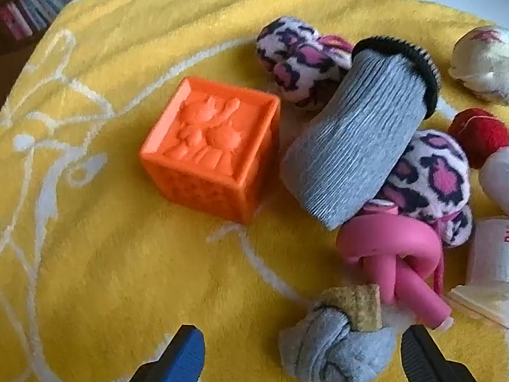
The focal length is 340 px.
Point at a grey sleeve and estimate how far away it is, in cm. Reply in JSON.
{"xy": [353, 143], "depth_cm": 13.4}
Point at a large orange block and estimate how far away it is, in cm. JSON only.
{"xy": [211, 146], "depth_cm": 14.6}
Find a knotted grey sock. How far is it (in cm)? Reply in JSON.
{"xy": [337, 355], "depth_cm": 13.9}
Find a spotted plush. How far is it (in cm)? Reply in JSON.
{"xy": [437, 177], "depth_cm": 14.9}
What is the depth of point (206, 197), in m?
0.165
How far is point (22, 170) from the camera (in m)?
0.181
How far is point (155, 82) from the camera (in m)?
0.210
